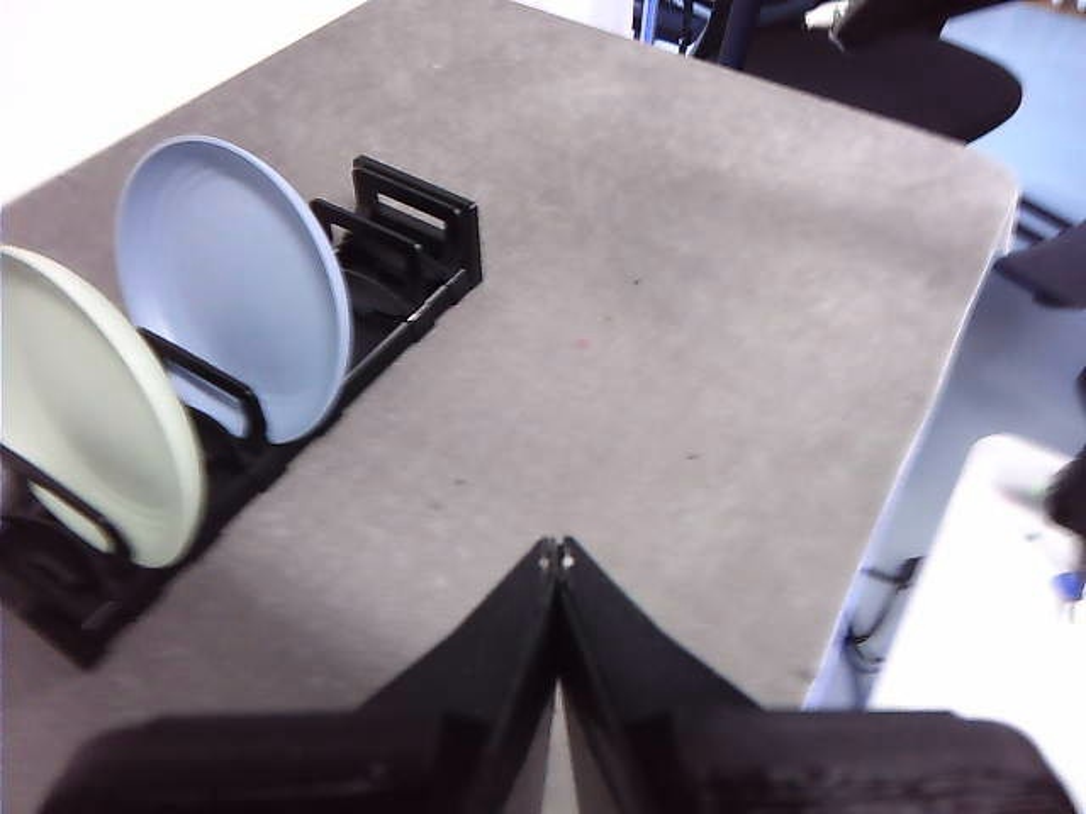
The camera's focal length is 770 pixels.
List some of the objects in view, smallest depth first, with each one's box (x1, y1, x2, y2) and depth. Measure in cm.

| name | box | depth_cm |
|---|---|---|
| light blue plate | [117, 136, 351, 443] | 51.7 |
| black dish rack | [0, 156, 482, 668] | 58.0 |

